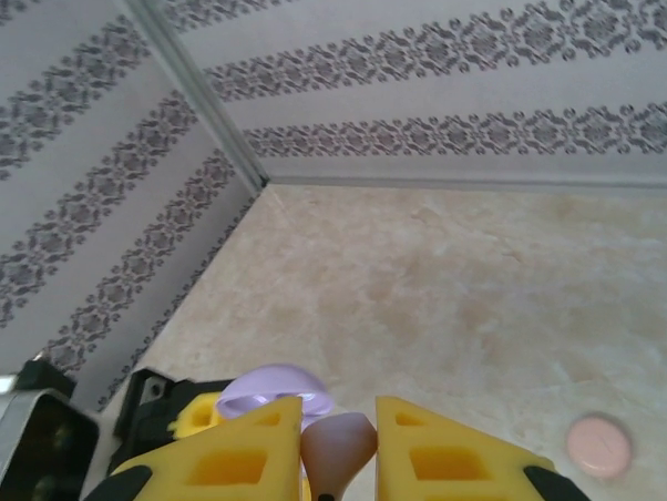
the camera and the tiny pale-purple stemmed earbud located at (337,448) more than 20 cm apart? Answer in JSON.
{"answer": false}
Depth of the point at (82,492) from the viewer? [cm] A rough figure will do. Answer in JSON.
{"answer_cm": 17}
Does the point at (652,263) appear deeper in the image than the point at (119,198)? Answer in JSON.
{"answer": false}
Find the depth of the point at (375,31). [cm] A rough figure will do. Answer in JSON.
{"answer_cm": 57}
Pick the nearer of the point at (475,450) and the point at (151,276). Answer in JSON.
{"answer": "point at (475,450)"}
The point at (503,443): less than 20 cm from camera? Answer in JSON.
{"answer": true}
